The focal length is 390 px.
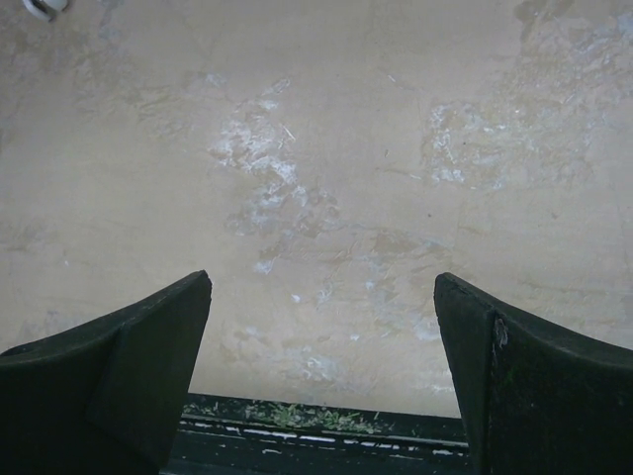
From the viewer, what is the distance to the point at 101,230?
1.503ft

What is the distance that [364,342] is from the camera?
379 millimetres

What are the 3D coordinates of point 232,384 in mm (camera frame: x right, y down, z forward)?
(-96, 151, 412)

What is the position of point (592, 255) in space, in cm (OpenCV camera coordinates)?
(23.3, 1.1, 33.1)

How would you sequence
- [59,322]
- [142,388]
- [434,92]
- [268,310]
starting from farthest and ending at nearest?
[59,322] → [268,310] → [434,92] → [142,388]

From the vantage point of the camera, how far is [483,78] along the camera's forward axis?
0.36 m

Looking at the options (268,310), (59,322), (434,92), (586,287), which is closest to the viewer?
(586,287)

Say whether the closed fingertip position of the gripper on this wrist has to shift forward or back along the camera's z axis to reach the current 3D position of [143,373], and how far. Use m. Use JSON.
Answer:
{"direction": "back", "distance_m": 0.052}

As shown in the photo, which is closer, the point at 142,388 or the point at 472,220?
the point at 142,388

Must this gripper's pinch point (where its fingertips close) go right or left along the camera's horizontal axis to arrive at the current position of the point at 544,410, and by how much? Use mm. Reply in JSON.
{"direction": "right", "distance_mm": 45}

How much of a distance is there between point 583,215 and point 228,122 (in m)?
0.35

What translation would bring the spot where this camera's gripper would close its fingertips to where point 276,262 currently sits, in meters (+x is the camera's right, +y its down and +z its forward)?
(-0.047, 0.005, 0.254)

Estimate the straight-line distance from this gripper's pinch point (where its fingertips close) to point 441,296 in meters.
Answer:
0.04

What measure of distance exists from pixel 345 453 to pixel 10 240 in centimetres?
48.6

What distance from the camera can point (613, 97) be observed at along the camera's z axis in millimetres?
330

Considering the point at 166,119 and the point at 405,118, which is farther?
the point at 166,119

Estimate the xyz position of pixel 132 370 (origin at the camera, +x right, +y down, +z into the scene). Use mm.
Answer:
(-45, 30, 92)

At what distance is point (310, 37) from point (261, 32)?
0.182ft

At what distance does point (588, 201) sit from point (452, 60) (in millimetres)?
177

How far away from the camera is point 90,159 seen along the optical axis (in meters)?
0.46

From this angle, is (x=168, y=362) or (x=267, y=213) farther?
(x=267, y=213)

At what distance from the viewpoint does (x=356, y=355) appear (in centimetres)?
38.1

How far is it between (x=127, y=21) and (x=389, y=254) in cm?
41.0

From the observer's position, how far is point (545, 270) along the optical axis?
340 mm

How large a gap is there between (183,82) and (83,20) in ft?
0.55

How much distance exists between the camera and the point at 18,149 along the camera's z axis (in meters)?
0.49

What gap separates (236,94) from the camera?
0.42 meters
